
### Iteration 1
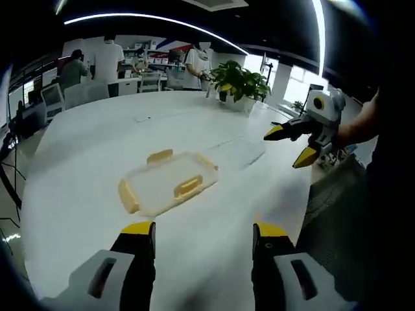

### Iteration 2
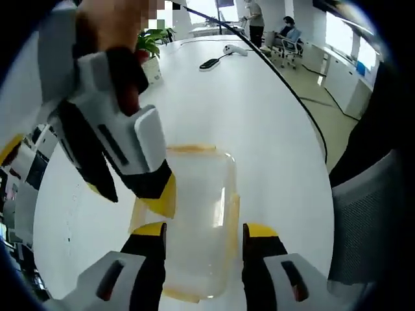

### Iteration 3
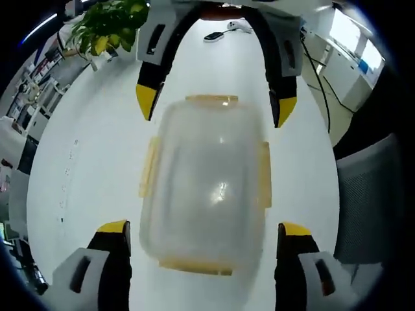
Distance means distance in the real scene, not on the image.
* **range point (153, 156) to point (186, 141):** 5.9 centimeters
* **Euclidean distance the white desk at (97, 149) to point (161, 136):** 16.2 centimeters
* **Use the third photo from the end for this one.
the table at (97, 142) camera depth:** 30.6 centimeters
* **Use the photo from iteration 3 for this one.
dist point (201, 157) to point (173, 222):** 10.3 centimeters
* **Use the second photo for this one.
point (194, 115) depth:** 31.9 centimeters
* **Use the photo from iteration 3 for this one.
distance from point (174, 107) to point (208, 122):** 7.8 centimeters
